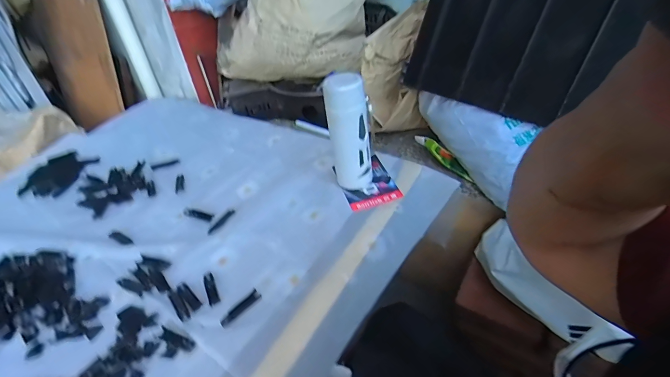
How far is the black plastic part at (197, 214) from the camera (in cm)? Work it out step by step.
Endpoints: (184, 210), (212, 218)
Actual size: about 5.7 cm
Size in the image = sqrt((212 - 184)^2 + (218 - 210)^2) = 29 px
Focal length: about 340 px
Distance from the camera = focal length * actual size / size in the image = 340 * 5.7 / 29 = 66.8 cm
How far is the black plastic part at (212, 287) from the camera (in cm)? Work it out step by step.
Endpoints: (206, 273), (215, 304)
Actual size: about 5.1 cm
Size in the image = sqrt((215 - 206)^2 + (304 - 273)^2) = 32 px
Distance from the camera = focal length * actual size / size in the image = 340 * 5.1 / 32 = 54.2 cm
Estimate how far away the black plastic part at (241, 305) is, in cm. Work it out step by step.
Endpoints: (221, 325), (258, 292)
Actual size: about 7.4 cm
Size in the image = sqrt((258 - 221)^2 + (325 - 292)^2) = 50 px
Distance from the camera = focal length * actual size / size in the image = 340 * 7.4 / 50 = 50.3 cm
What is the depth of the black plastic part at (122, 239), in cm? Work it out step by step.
Endpoints: (111, 232), (132, 244)
Actual size: about 4.5 cm
Size in the image = sqrt((132 - 111)^2 + (244 - 232)^2) = 24 px
Distance from the camera = focal length * actual size / size in the image = 340 * 4.5 / 24 = 63.8 cm
